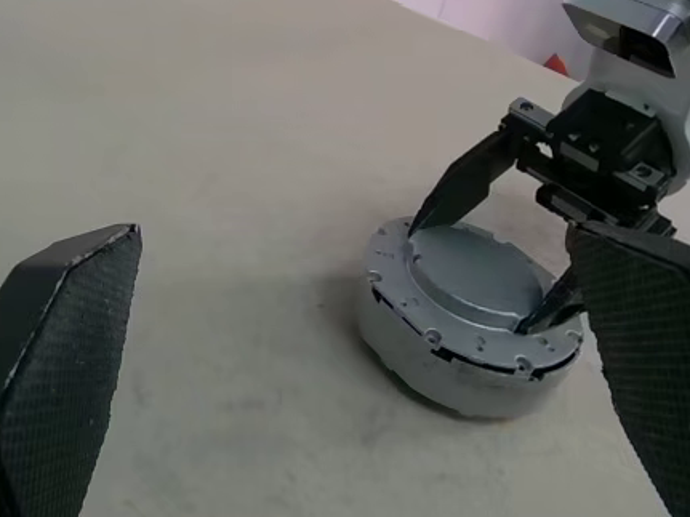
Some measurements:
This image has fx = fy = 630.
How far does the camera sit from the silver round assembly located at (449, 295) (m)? 0.247 m
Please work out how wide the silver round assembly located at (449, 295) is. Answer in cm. 8.5 cm
